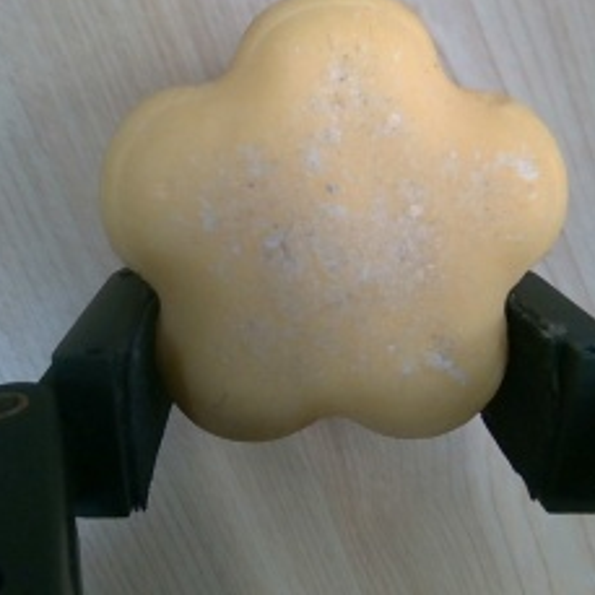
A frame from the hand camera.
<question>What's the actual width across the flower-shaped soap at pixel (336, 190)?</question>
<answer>~0.062 metres</answer>
